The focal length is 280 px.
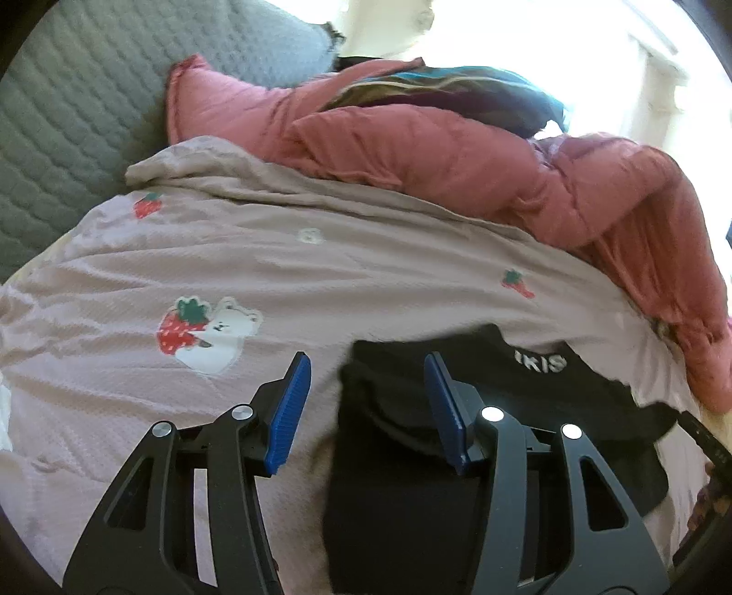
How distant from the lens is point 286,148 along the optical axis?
42.3 cm

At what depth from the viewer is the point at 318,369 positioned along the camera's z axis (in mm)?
225

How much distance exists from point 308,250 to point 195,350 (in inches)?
7.21

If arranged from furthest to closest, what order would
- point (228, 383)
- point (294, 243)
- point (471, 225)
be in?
point (471, 225), point (294, 243), point (228, 383)

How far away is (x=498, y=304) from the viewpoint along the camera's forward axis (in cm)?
34.3

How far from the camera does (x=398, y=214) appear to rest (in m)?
0.437

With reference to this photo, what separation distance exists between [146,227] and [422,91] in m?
0.532

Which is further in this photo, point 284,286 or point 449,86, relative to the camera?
point 449,86

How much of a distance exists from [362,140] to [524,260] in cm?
34.3

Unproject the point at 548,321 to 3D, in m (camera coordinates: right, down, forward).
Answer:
(0.259, 0.041, 0.338)

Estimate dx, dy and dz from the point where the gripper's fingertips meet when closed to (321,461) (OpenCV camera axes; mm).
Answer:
(-30, 81, 37)

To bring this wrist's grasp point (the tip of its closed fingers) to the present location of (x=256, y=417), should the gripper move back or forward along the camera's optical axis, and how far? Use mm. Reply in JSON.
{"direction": "back", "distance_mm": 57}

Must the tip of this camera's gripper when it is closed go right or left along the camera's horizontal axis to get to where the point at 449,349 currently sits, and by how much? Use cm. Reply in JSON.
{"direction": "right", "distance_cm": 8.1}

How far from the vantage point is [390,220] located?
1.431ft

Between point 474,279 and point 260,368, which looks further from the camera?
point 474,279

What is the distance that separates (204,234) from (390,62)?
57.2 centimetres

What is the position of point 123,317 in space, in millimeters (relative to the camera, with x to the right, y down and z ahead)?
(-232, 24, 195)

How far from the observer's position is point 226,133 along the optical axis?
0.423 m

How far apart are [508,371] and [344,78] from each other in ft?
2.095

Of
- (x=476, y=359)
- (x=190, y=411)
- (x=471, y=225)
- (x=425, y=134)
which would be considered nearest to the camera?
(x=190, y=411)

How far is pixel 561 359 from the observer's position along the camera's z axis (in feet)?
0.932

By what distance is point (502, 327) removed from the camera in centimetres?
31.1

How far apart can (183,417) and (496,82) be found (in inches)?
27.16

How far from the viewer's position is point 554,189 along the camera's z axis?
1.379 ft

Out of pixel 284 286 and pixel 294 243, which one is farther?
pixel 294 243

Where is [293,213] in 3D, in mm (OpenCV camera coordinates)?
(-103, -113, 387)

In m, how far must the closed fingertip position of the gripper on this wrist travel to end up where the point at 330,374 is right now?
0.103
